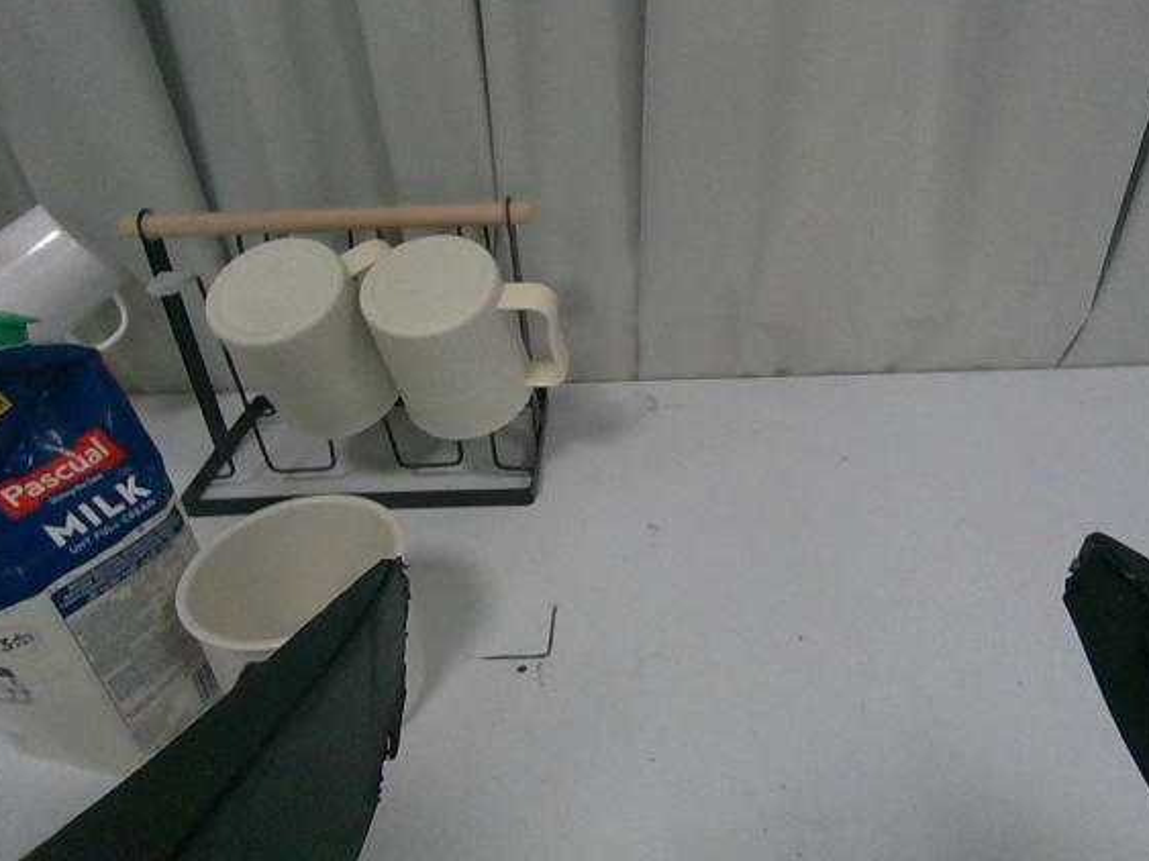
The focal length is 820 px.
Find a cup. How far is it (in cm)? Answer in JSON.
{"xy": [437, 300], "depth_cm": 42.6}
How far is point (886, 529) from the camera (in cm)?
49.3
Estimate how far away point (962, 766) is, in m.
0.359
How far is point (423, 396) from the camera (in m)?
0.457
